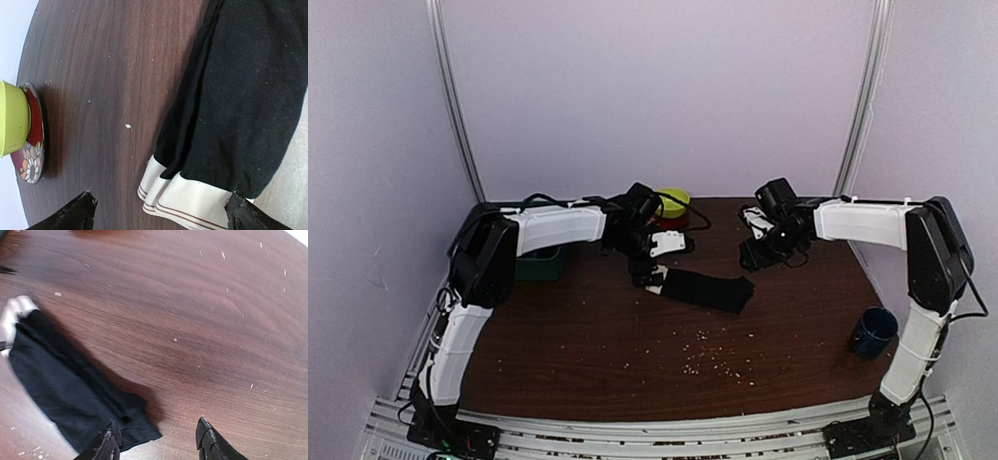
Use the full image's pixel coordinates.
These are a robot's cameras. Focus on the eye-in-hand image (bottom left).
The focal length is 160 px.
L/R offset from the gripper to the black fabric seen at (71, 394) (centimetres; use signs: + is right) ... -9.0
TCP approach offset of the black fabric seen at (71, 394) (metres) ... 0.053
